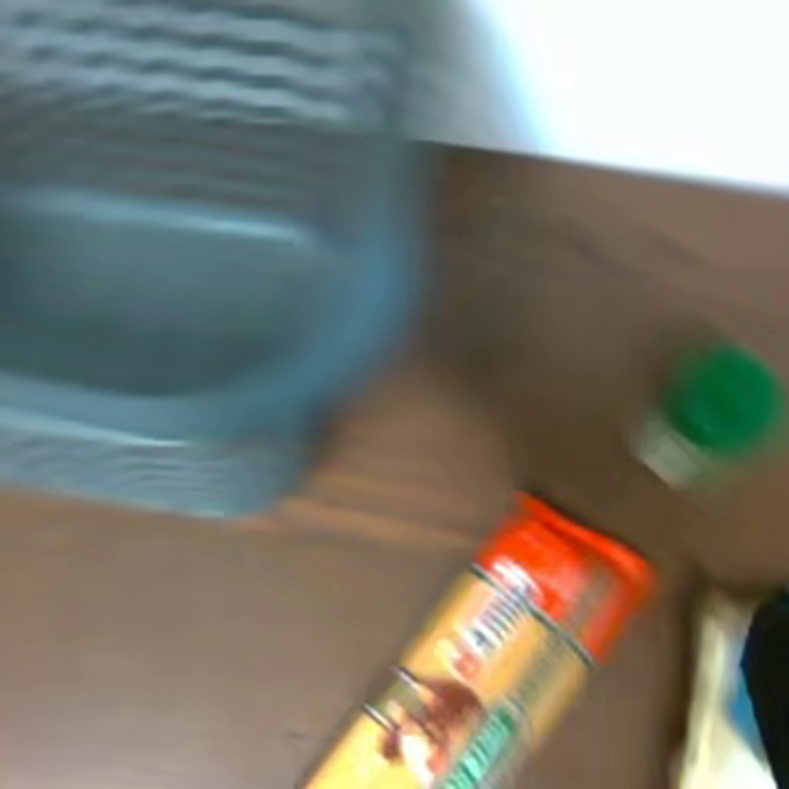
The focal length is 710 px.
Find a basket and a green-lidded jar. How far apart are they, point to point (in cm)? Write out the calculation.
Basket: at (40, 244), depth ≈ 51.7 cm
Green-lidded jar: at (717, 417), depth ≈ 42.4 cm
Gap across the image ≈ 46.3 cm
Depth gap = 51.7 - 42.4 = 9.3 cm
Distance = sqrt(gap across the image^2 + depth gap^2) = sqrt(46.3^2 + 9.3^2) = 47.2 cm
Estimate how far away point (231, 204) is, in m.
0.521
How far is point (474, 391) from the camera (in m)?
0.517
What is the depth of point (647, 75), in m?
0.520
